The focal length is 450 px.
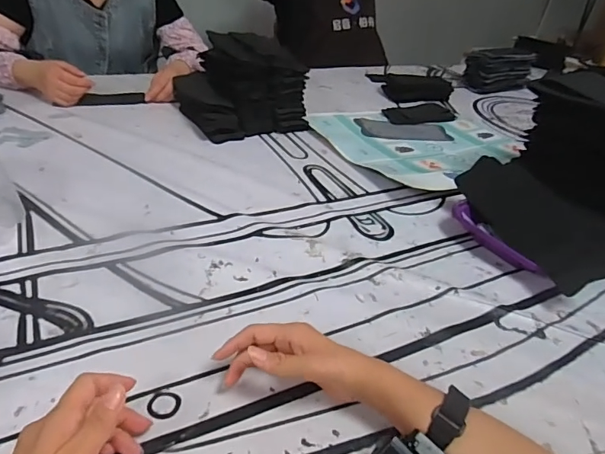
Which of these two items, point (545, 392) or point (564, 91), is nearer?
point (545, 392)

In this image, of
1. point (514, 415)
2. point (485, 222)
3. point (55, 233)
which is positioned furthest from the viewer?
point (485, 222)

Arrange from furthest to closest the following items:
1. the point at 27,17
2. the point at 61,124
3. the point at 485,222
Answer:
the point at 27,17 → the point at 61,124 → the point at 485,222

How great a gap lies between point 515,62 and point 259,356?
1212mm

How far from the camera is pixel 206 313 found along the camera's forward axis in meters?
0.530

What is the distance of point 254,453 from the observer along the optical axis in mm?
402

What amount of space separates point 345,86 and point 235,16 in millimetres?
1318

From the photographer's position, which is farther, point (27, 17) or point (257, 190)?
point (27, 17)

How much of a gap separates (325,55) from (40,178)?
1095 millimetres

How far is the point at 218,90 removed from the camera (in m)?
0.956

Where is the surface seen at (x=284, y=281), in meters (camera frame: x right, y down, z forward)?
(-0.023, 0.071, 0.587)

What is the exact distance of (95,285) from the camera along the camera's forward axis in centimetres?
54.2

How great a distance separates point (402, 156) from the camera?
90.4cm

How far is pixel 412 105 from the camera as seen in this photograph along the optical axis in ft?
3.799

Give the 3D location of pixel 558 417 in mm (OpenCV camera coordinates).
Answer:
(265, 197, 469)

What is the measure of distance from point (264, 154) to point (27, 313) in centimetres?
49.5

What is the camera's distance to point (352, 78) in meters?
1.299

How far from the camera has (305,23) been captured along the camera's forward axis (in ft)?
4.926

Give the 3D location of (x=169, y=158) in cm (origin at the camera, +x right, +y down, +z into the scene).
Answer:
(-23.7, -12.2, 80.8)

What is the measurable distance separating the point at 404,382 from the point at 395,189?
17.46 inches

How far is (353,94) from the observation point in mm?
1183

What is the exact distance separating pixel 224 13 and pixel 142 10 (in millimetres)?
1240
